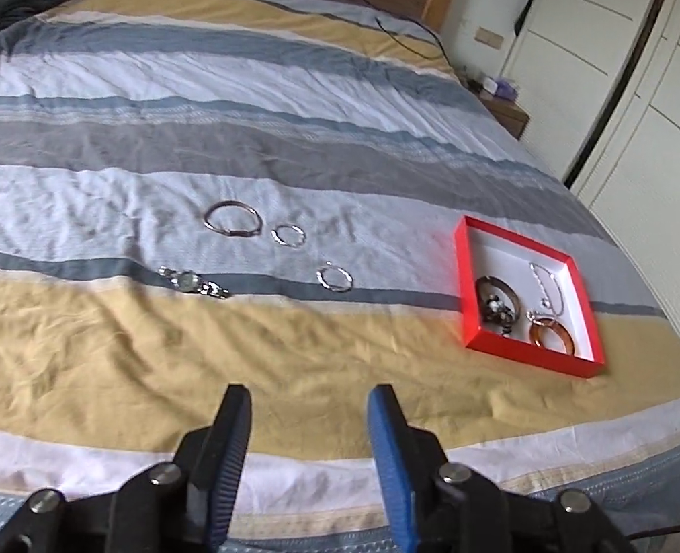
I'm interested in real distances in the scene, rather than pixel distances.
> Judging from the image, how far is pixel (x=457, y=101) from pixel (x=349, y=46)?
Estimated: 461 mm.
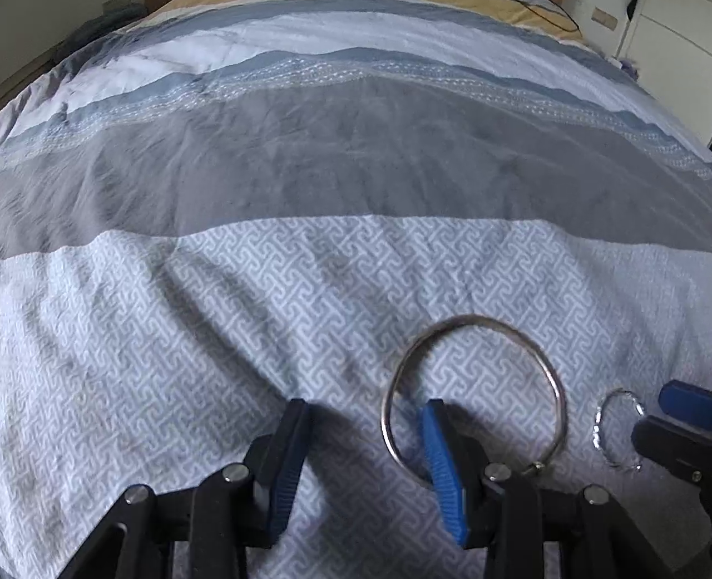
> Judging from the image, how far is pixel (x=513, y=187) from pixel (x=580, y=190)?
Estimated: 60 mm.
